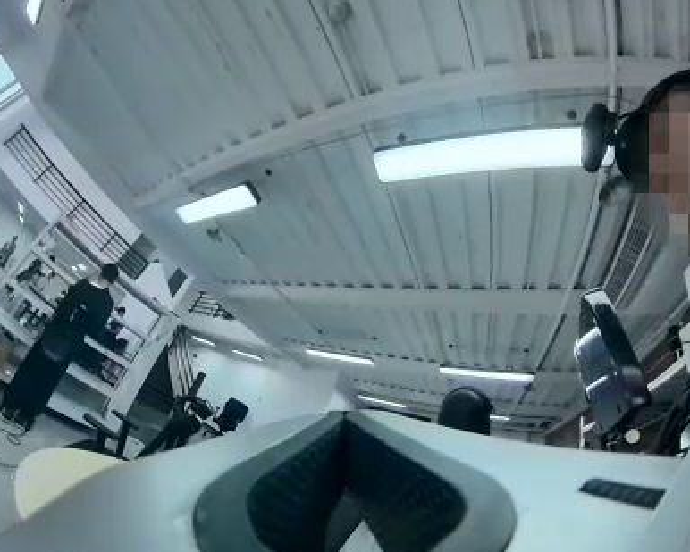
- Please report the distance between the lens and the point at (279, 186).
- 2.20 m
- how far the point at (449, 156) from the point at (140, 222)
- 3.84 m
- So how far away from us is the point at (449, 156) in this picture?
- 1.19 m
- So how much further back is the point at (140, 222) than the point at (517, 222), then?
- 1.36 m
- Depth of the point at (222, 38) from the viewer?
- 1.26 m
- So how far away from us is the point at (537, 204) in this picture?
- 1.59 m
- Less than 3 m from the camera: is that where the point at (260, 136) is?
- yes
